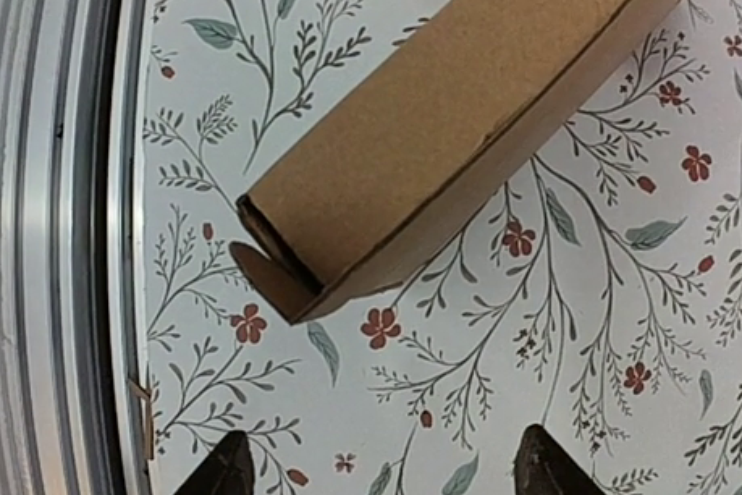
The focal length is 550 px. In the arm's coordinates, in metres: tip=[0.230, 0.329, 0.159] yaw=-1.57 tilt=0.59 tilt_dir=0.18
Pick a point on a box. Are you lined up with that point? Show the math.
Box: at (392, 173)
Going straight down, the gripper lands at: (422, 337)
Gap right in the image: about 0.001 m
Gap up in the image: about 0.056 m
Image right, in the arm's axes = (cos(yaw), sin(yaw)) = (cos(-1.57), sin(-1.57)) = (0.001, -1.000)
Image up, in the arm's axes = (-sin(yaw), cos(yaw)) = (1.000, 0.001)
Move = gap right * image right + gap up * image up = 0.001 * (0.001, -1.000) + 0.056 * (1.000, 0.001) = (0.056, -0.001) m
Target = tip + move = (0.230, 0.329) + (0.056, -0.001) = (0.286, 0.328) m
Length of the move = sqrt(0.056^2 + (-0.001)^2) = 0.056 m
Lined up (within 0.02 m)? 0.056 >= 0.02, so no
